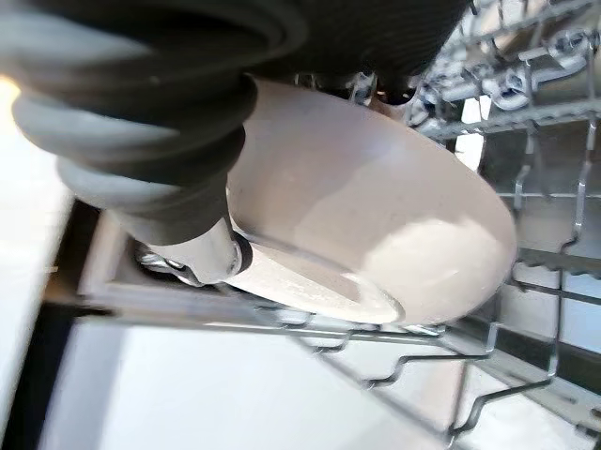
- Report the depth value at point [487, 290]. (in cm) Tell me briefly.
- 12.3 cm.
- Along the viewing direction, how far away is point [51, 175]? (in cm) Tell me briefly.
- 15.0 cm or so.
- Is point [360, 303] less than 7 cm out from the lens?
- nope
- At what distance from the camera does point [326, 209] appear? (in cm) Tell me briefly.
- Its depth is about 9.7 cm.
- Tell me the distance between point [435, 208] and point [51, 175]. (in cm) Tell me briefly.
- I'd say 17.6 cm.
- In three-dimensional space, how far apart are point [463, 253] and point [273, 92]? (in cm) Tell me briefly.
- 8.3 cm
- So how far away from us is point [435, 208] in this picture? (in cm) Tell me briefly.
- About 9.4 cm from the camera.
